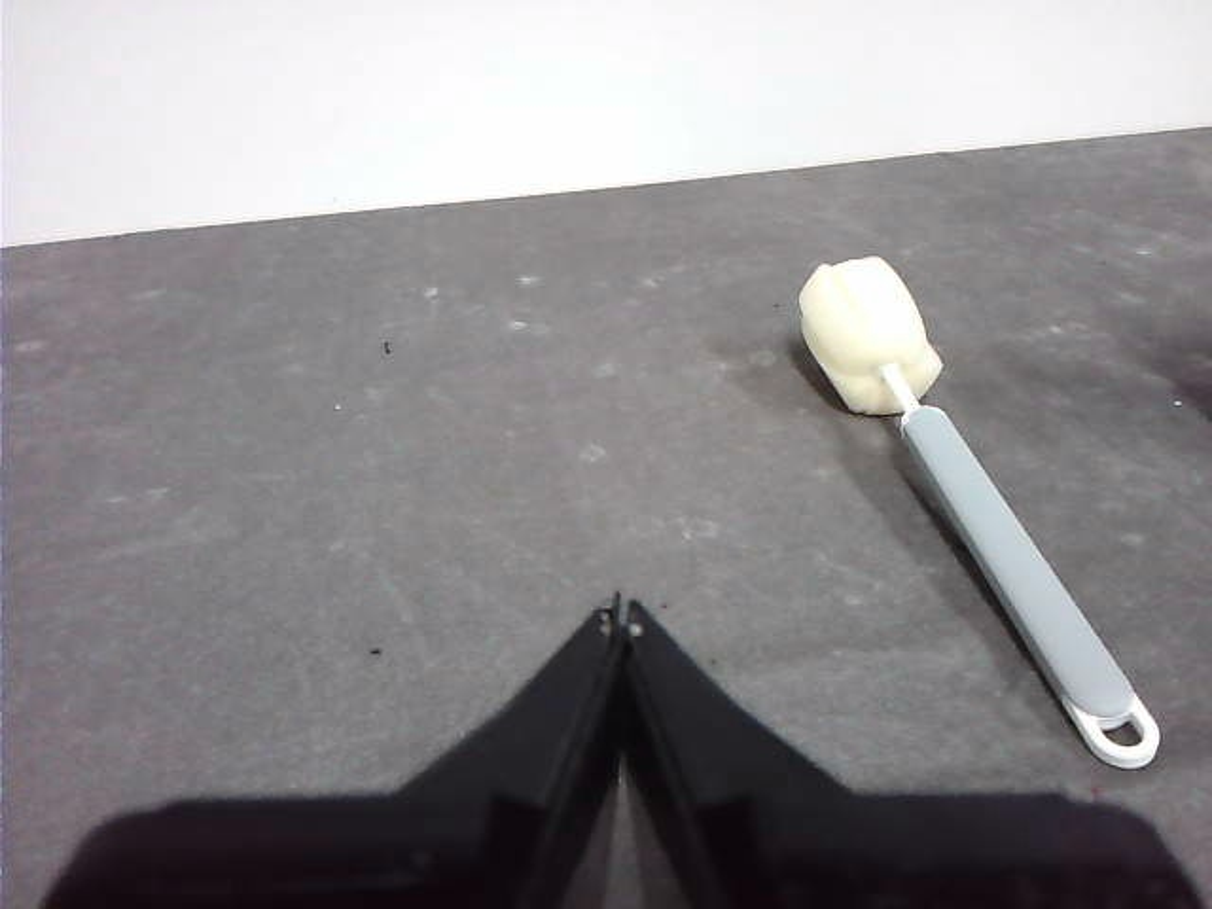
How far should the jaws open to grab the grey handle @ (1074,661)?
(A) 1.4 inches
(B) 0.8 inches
(B) 0.8 inches
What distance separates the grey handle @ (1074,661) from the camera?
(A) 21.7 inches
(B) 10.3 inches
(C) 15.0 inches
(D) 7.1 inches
(B) 10.3 inches
